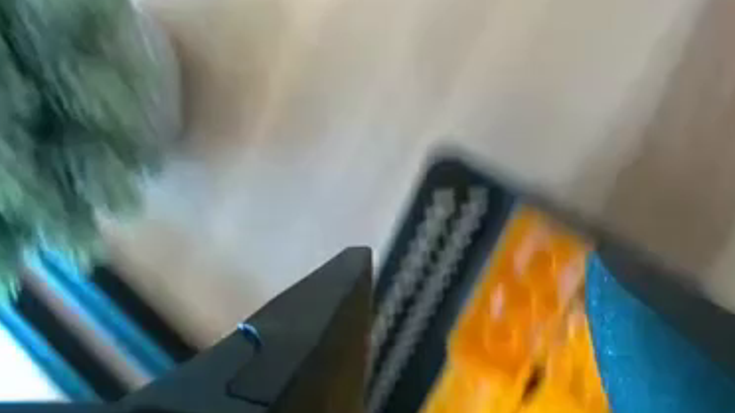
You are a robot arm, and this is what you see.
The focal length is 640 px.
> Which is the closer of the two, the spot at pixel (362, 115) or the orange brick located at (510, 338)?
The orange brick located at (510, 338), I think.
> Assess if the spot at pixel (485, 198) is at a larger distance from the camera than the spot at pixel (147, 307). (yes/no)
No
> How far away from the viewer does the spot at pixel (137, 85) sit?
Maybe 260 millimetres.
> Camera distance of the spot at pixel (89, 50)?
That's 246 millimetres.
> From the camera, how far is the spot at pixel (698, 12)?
About 209 millimetres from the camera.
